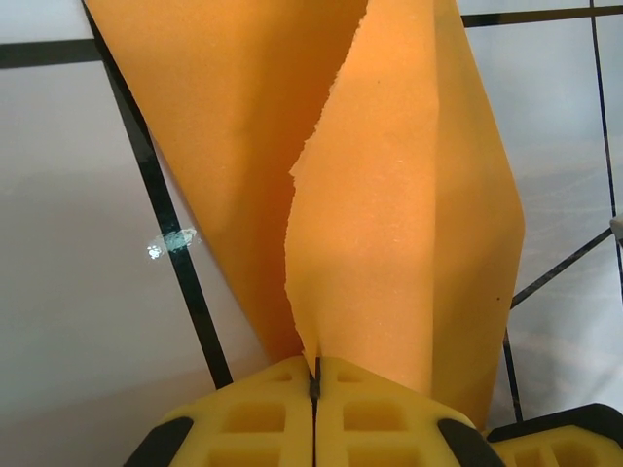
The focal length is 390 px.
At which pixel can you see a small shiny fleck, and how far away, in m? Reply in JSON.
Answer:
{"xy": [171, 240], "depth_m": 0.079}

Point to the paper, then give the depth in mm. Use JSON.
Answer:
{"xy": [389, 195], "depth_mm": 101}

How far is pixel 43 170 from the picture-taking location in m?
0.07

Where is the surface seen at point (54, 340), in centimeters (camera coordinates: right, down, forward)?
(-4.6, 1.9, 6.8)

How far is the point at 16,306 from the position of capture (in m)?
0.07

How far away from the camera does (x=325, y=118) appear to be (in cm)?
9.2

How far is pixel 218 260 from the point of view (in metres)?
0.08

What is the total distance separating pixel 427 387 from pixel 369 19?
0.10m

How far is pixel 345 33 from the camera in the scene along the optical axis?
0.09 m

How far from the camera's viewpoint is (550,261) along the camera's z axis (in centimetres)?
15.7

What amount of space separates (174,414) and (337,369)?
0.111 ft

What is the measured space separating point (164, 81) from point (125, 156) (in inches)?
0.65

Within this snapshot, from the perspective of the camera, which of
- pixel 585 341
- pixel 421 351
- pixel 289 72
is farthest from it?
pixel 585 341

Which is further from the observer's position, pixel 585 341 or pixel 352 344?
pixel 585 341

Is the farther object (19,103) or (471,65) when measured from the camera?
(471,65)

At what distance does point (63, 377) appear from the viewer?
6.9cm

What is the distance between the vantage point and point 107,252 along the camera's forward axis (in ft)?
0.24

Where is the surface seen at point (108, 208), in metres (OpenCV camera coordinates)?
(-0.038, -0.005, 0.072)

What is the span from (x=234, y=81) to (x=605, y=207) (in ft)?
0.62
